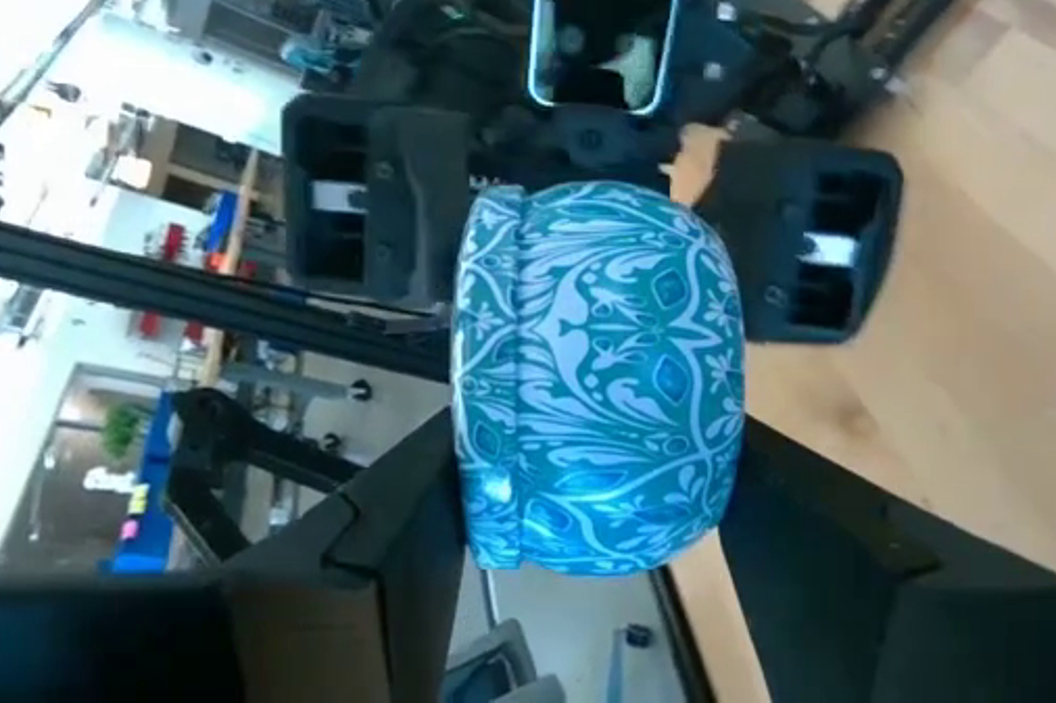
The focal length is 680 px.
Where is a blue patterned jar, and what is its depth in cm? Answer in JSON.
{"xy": [600, 334], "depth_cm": 8.6}
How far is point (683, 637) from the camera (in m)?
0.57
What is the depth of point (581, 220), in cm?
9.5
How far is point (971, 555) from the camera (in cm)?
6.1
